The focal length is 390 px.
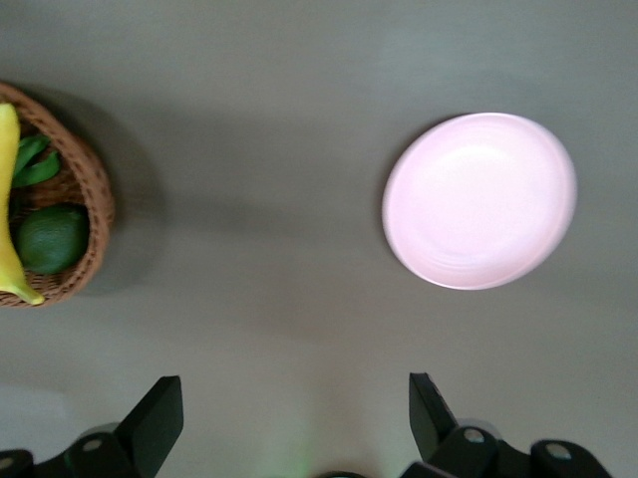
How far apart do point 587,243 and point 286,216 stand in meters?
0.35

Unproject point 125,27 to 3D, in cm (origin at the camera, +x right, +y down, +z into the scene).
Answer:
(-19.7, -21.5, 38.4)

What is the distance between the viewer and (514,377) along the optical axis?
51.7 cm

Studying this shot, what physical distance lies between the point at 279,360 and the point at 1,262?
32.7 centimetres

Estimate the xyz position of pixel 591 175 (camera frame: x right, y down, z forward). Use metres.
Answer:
(0.298, -0.072, 0.421)

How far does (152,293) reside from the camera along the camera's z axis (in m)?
0.49

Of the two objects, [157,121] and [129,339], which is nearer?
[157,121]

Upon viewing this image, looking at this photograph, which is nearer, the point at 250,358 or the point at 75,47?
the point at 75,47

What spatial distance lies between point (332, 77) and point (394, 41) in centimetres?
7.0

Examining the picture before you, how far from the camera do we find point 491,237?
0.44 m

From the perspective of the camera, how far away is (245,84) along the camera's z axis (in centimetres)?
40.0

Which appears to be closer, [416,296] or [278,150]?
[278,150]

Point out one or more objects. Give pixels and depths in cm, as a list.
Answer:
- pink plate [479,200]: 42.6 cm
- banana [5,179]: 35.9 cm

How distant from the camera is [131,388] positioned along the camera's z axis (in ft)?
1.79

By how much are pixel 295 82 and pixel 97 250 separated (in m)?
0.27

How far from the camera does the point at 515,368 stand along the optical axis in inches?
20.15

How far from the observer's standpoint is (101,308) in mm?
500

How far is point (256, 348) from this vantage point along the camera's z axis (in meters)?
0.51
